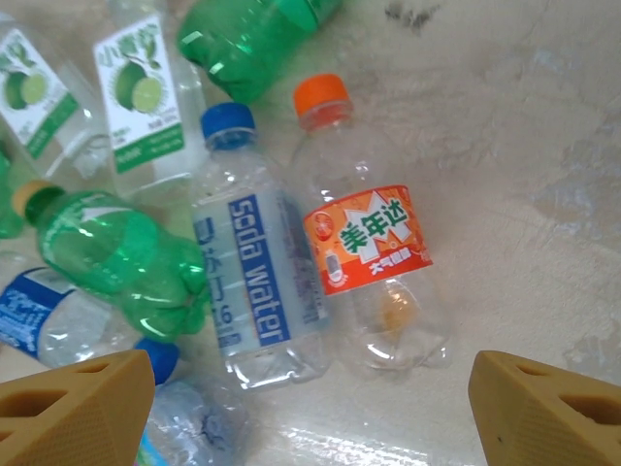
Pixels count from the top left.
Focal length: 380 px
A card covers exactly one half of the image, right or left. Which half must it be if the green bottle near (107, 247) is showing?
right

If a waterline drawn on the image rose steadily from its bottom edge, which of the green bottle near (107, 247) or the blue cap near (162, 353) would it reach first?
the blue cap

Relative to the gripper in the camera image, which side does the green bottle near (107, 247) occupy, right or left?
left

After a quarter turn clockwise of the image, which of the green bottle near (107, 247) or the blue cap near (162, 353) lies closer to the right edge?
the green bottle

